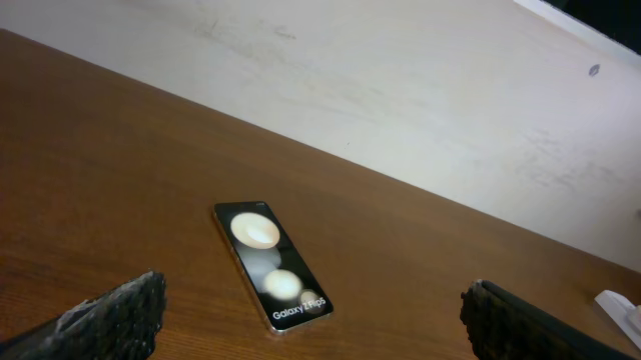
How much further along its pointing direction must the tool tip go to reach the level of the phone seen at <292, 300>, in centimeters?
15.4 cm.
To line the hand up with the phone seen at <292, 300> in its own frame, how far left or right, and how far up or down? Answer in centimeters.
2.6 cm to the left; 16.4 cm down.
